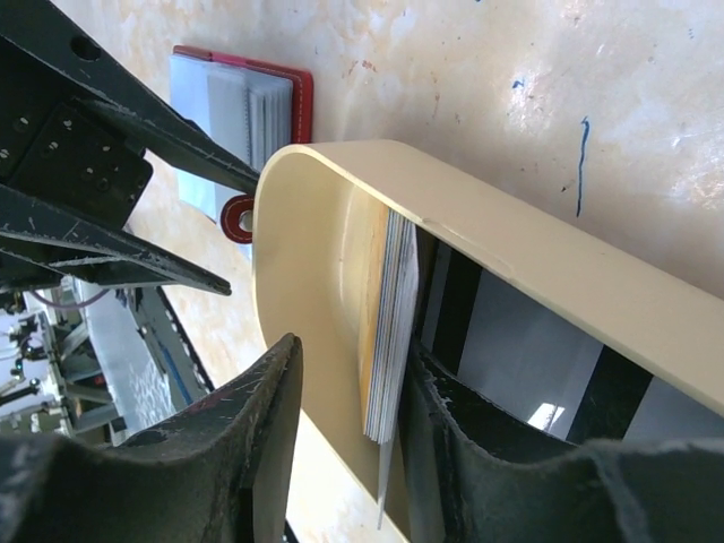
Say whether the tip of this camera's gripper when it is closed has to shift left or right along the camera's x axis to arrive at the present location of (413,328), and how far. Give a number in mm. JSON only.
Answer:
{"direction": "right", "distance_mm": 18}

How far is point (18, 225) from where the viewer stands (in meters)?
0.160

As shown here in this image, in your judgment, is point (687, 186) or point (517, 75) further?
point (517, 75)

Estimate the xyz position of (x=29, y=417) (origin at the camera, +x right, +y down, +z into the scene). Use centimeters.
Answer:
(-217.9, 96.1, 316.6)

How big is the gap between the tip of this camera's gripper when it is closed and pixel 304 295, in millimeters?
54

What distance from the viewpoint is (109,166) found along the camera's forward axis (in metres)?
0.209

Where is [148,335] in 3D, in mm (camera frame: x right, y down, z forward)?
(-250, 75, 571)

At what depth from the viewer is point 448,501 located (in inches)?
2.48

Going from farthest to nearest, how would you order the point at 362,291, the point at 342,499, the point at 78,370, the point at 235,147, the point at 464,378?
the point at 78,370, the point at 342,499, the point at 235,147, the point at 362,291, the point at 464,378

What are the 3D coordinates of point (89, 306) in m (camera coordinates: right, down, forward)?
(-0.546, 0.069, 0.974)

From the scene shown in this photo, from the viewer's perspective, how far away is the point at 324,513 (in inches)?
11.88

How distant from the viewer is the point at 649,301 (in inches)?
3.60

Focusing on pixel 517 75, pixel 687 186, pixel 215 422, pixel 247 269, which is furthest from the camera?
pixel 247 269

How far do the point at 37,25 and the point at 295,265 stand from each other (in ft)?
0.384

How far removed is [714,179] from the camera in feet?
0.332

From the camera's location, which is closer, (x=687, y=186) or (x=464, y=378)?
(x=687, y=186)

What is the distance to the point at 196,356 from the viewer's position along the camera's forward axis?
458mm

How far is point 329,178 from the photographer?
0.586 feet

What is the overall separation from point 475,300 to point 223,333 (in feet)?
0.882

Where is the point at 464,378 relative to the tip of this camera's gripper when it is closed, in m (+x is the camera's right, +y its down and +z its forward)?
(0.038, 0.014, 0.014)

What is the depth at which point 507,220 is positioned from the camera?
114 mm

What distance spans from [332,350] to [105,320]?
0.776m

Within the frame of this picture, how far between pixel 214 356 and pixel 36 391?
10.400ft

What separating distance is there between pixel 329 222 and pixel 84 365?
3.625 m

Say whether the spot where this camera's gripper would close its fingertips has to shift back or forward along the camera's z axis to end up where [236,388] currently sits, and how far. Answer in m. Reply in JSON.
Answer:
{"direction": "back", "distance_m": 0.051}

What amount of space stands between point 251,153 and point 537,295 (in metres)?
0.177

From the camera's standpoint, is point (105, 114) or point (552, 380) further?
point (105, 114)
